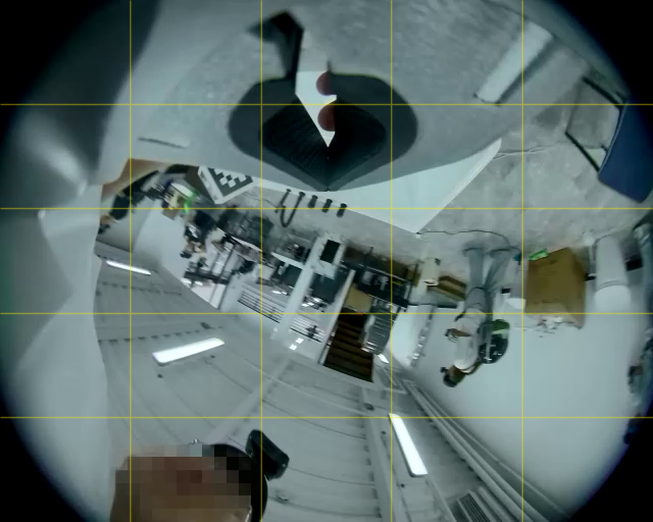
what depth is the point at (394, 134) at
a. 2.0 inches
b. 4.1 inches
a
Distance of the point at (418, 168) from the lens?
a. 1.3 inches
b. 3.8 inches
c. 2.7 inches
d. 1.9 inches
c
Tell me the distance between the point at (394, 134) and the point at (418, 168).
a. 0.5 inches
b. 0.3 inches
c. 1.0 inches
c
